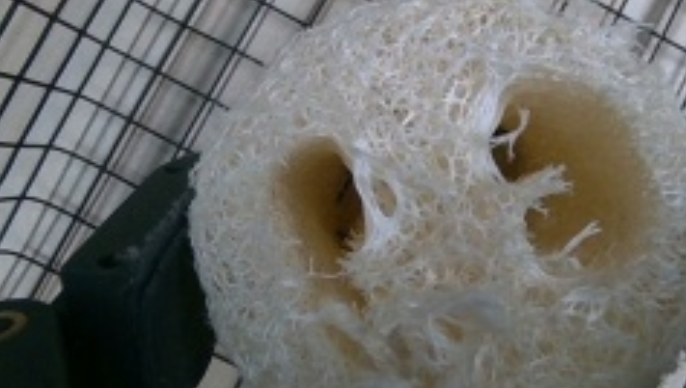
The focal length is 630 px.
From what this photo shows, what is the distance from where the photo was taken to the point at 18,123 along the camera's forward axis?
15.1cm

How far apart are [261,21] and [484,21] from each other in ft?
0.320

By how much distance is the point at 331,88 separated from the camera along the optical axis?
2.50 inches

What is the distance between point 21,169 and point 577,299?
0.438 feet

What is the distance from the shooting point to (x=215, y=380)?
0.506 ft

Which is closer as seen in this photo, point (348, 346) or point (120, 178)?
point (348, 346)

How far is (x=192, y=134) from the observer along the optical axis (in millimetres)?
152

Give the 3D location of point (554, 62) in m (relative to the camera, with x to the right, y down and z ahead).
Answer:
(0.022, -0.013, 0.062)

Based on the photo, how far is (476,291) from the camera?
6.0 cm

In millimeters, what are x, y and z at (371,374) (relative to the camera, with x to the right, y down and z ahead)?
(3, 17, 60)

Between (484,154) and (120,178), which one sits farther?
(120,178)

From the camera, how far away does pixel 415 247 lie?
2.41 inches

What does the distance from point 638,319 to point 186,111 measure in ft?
0.380

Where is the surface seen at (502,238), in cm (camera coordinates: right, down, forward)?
(1.6, 0.4, 6.1)

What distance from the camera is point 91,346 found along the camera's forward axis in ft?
0.229

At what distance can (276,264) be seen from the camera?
6.3 cm

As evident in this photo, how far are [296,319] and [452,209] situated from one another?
0.060ft

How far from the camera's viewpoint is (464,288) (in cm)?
6.0

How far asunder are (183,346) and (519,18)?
5.5 cm

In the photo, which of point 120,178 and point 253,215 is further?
point 120,178
